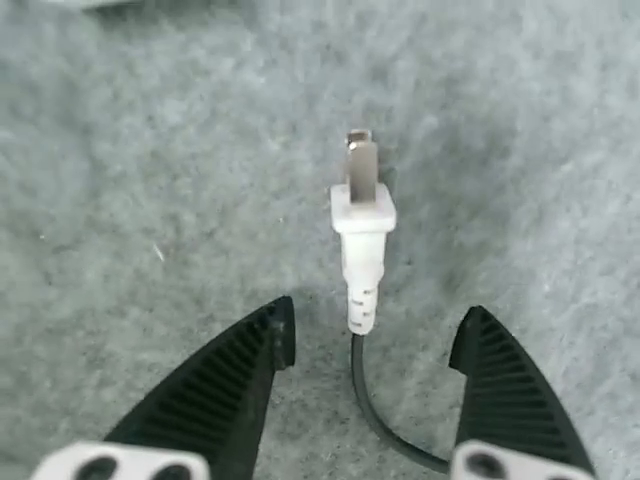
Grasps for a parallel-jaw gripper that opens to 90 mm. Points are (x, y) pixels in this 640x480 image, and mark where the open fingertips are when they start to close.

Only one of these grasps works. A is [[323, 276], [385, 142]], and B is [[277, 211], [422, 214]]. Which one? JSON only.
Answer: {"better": "B", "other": "slips"}

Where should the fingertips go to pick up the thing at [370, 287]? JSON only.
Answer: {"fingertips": [[278, 232], [408, 236]]}

